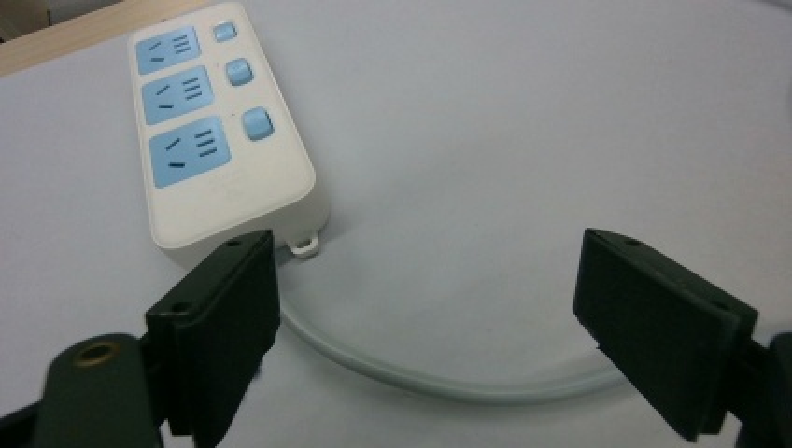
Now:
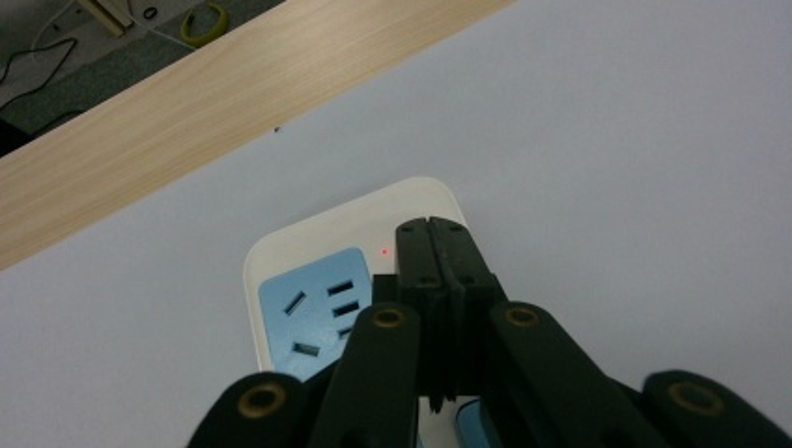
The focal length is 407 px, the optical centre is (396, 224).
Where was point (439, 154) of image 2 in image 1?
[255, 23]
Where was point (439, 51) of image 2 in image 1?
out of view
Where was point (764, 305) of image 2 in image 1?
[398, 61]
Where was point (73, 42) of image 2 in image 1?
out of view
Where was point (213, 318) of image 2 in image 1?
[108, 99]
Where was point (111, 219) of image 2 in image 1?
[40, 65]
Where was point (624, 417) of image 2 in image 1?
on the gripper
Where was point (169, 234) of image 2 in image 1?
[82, 68]
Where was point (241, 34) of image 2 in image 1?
out of view
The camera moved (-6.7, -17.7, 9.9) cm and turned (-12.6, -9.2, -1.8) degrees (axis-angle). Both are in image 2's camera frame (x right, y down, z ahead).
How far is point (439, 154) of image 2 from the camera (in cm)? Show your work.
Same point in image 1: (255, 23)
Lens distortion: small
With the camera's turn undone = (255, 23) rotated by (12.6, 9.2, 1.8) degrees = (318, -96)
Parallax in y = -96 - 154 = -250 px
Pixels from centre = -96 - 224 = -320 px
Depth = (focal length * move down - pixels from centre * move ahead) / parallax = (407 * (-17.7) - (-320) * 9.9) / (-250) = (-7203.9 - (-3168)) / (-250) = -4035.9 / (-250) = 16.1 cm
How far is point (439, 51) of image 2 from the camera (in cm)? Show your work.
Same point in image 1: out of view, so can't triangulate
Estimated depth: about 17.6 cm
